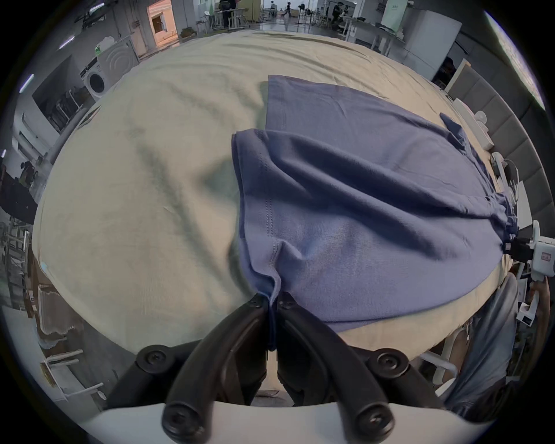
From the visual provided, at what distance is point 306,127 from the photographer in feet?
0.547

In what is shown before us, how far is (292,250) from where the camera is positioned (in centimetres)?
12.3

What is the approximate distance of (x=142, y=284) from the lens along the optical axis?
0.346 feet

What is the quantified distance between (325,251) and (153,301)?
15.2cm

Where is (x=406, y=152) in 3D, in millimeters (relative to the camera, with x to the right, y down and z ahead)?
(182, -99, 170)

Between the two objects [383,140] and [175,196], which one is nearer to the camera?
[175,196]

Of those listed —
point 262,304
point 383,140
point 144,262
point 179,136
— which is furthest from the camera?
point 383,140

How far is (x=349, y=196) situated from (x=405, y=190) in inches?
3.15

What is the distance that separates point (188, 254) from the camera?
118 mm

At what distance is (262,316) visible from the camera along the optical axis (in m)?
0.077

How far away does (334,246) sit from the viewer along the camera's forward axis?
12.9cm

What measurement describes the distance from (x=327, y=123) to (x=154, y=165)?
20.4 cm

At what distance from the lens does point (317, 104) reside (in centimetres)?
17.9

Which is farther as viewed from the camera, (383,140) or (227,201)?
(383,140)

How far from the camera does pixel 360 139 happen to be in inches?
6.77

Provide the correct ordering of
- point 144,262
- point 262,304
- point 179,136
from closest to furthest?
point 262,304 → point 144,262 → point 179,136

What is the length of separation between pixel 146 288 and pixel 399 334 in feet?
0.883

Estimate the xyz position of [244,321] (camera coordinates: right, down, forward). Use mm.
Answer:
(-16, 48, 70)

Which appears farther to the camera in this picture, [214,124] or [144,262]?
[214,124]

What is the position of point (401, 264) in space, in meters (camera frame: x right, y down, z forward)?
(0.133, 0.044, 0.140)

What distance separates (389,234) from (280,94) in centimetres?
21.6

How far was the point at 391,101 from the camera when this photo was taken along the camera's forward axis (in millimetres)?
201

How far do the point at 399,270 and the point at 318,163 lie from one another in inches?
5.47
